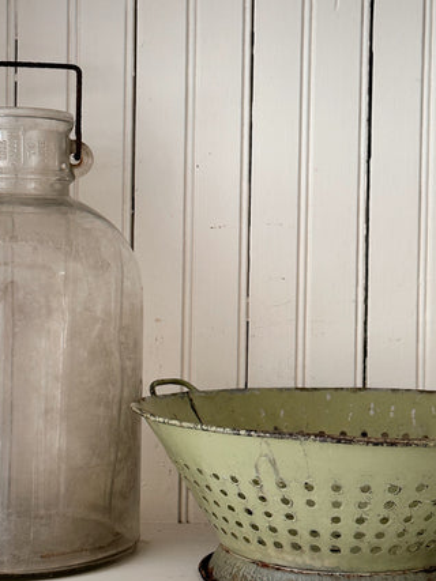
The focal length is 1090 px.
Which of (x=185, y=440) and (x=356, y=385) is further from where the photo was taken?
(x=356, y=385)

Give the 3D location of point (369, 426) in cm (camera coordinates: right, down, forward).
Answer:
(12, 11, 88)

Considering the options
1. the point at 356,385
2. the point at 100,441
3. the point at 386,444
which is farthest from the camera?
the point at 356,385

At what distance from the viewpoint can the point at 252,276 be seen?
949mm

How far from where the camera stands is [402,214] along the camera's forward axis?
0.95 m

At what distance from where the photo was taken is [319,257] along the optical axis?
947 millimetres

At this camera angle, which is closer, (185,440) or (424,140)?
(185,440)

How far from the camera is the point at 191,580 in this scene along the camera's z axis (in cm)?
78

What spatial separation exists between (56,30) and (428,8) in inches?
12.7

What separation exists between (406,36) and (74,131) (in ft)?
0.98

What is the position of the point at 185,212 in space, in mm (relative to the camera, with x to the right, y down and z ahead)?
(-28, -67, 947)

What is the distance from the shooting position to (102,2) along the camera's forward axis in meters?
0.94

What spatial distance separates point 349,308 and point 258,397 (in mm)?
133

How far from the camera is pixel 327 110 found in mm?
943

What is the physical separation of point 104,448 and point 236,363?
179 mm

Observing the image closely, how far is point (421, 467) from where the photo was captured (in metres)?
0.67

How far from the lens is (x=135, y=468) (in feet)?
2.77

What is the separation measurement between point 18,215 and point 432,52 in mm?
391

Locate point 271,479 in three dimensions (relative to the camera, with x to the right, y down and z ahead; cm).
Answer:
(3, 12, 69)

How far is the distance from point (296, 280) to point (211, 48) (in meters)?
0.22

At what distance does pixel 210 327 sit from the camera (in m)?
0.95

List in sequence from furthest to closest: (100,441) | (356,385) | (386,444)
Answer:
(356,385) → (100,441) → (386,444)

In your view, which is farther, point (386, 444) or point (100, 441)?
point (100, 441)
